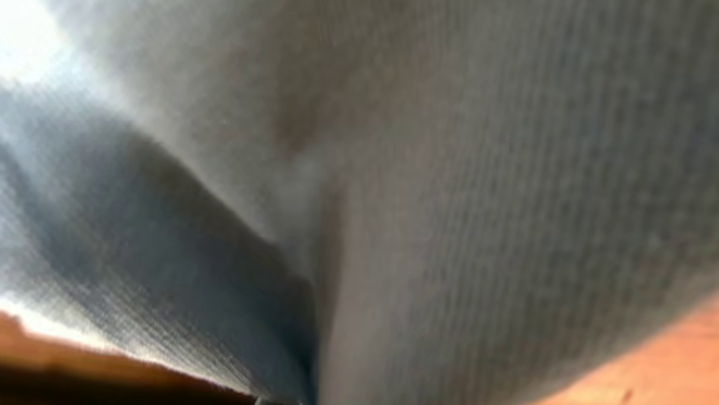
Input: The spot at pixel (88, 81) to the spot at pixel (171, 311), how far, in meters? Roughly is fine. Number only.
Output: 0.04
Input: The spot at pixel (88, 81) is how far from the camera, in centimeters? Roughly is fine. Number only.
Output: 7
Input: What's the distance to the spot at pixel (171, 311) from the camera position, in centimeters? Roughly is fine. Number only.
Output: 9
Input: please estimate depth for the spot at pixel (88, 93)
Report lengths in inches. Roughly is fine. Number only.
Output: 3
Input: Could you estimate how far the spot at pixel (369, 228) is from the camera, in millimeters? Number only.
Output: 75
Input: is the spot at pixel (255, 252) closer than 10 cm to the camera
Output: yes
